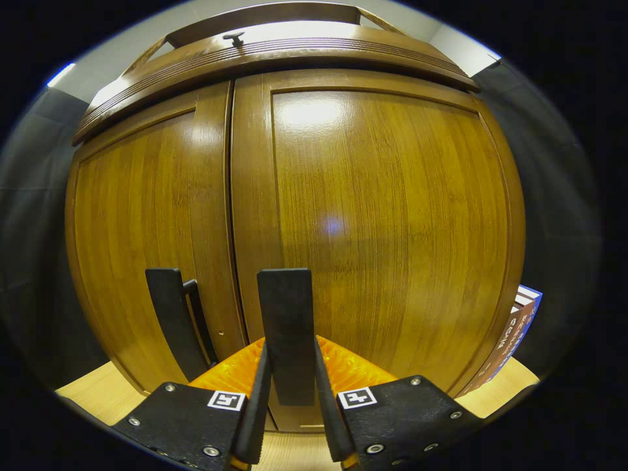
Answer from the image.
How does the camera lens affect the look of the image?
The wide fisheye view bends straight edges into curves and leaves the corners black.

In the actual world, the point at (287, 327) is how far from the spot at (216, 210), in centimetres?
11 cm

Please report the distance between the lens and the point at (287, 327). Give it in centimetres.
12 cm

Say the depth of the spot at (438, 339). Give it in centimetres.
18 cm

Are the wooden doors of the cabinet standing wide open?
No, they look closed.

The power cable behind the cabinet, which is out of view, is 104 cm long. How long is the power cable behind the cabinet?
The power cable is 104 cm long.

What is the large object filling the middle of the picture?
A wooden cabinet

